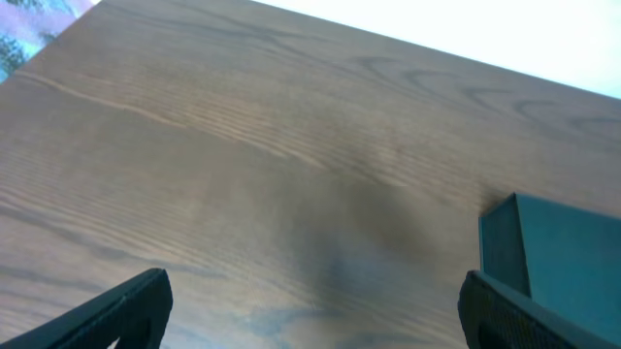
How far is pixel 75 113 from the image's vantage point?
46.0 cm

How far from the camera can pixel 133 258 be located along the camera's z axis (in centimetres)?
36.6

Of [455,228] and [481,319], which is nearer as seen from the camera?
[481,319]

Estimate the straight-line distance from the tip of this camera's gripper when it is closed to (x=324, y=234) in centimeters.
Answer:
31.4

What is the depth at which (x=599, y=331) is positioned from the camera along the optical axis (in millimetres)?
292

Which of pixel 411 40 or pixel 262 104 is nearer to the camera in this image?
pixel 262 104

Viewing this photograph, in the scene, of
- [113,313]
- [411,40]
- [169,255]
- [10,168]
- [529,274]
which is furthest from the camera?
[411,40]

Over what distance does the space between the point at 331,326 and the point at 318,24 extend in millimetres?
548

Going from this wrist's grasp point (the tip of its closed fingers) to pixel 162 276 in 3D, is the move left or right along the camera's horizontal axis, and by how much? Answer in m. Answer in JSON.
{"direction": "left", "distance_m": 0.044}

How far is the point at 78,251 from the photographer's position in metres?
0.363

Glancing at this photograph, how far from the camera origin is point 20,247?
0.358 metres

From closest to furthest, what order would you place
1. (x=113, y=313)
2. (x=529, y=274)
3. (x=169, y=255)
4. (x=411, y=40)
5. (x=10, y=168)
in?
(x=113, y=313) < (x=529, y=274) < (x=169, y=255) < (x=10, y=168) < (x=411, y=40)

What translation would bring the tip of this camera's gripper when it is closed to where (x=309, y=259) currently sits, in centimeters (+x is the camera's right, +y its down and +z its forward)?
(-0.4, 7.0, 29.2)

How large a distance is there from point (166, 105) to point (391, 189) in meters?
0.364

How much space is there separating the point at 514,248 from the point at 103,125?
22.10 inches

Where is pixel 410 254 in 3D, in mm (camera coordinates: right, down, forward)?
(125, 102, 403)

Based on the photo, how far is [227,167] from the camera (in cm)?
44.0

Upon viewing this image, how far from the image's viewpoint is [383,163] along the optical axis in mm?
472

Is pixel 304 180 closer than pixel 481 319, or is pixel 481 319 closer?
pixel 481 319

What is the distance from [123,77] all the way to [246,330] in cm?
43.5

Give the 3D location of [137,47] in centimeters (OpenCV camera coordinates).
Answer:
(-30.6, -22.1, 54.4)

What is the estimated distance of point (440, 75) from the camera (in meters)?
0.590

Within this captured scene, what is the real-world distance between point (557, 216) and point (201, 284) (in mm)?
413

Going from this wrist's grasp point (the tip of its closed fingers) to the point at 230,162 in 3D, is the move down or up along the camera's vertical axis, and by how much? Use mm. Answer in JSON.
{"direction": "up", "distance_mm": 52}

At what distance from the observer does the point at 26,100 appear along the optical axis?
0.464 meters

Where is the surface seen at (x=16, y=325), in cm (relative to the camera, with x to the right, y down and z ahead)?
(-30.3, 15.4, 32.0)

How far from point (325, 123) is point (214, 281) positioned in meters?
0.280
